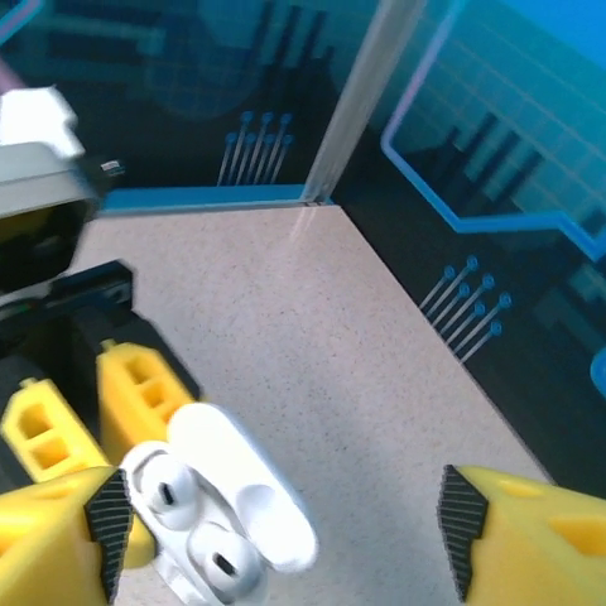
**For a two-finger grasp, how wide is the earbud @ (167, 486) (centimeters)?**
1.5 cm

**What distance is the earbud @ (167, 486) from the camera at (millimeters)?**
147 mm

